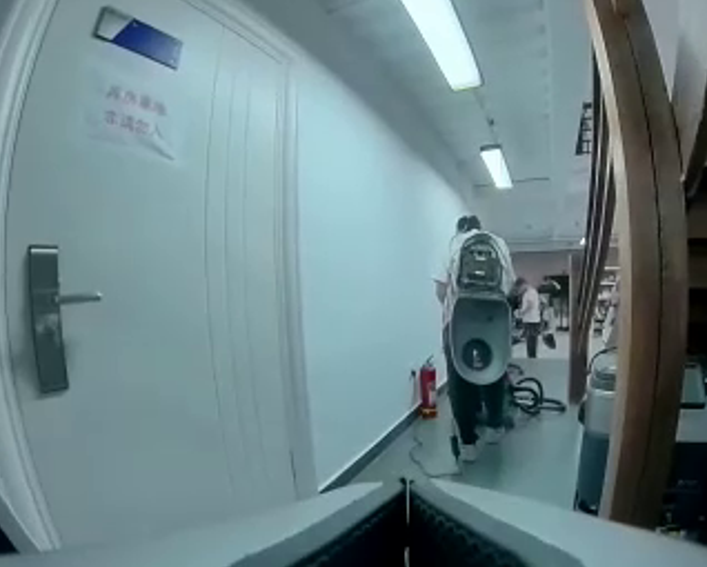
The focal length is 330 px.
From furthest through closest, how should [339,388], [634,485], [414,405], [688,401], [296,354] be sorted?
1. [414,405]
2. [339,388]
3. [296,354]
4. [688,401]
5. [634,485]

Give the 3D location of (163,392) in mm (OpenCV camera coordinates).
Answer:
(-652, 355, 1044)

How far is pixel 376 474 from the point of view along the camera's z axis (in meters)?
1.966

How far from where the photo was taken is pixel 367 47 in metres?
2.262

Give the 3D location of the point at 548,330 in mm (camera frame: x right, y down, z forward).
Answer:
(2533, 589, 3881)

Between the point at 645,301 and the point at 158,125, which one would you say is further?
the point at 158,125

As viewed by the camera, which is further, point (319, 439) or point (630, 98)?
point (319, 439)

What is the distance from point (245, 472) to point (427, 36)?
2399 mm

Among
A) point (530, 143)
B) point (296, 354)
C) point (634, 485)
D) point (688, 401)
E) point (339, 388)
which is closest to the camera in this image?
point (634, 485)

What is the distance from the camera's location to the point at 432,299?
320.5cm

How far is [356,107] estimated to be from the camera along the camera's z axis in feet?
7.061

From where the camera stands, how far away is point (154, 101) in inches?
40.93

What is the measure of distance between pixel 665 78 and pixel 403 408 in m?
2.649

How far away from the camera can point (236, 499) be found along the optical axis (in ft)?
4.048

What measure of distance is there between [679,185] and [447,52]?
1.603 metres

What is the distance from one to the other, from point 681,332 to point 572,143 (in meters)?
3.709

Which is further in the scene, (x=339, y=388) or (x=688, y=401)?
(x=339, y=388)

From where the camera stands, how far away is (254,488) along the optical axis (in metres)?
1.319

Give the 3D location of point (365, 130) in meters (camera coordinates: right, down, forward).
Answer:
(0.066, -1.065, 2.235)

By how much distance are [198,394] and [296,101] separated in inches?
56.93

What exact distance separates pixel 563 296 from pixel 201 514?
4356 millimetres

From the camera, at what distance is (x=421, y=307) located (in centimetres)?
298.4

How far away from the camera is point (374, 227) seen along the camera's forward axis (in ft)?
7.547
